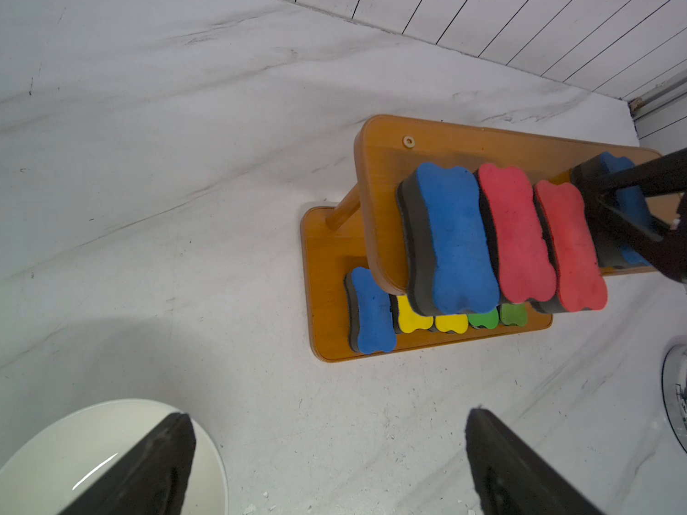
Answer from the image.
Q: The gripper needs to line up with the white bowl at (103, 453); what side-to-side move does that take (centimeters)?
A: left 15.1 cm
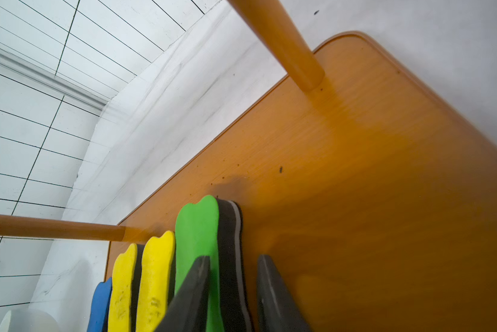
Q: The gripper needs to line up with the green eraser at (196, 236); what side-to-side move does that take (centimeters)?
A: left 2.1 cm
